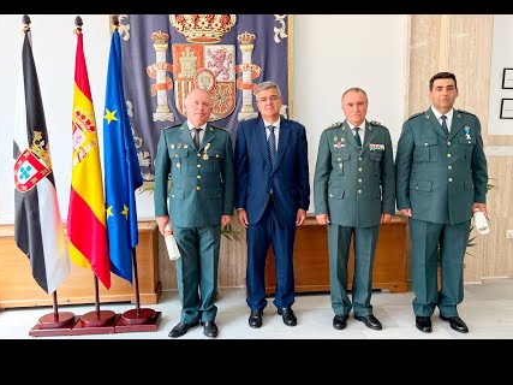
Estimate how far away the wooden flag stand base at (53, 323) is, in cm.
293.8
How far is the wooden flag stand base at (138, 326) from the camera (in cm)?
299.2
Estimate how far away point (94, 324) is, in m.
2.963
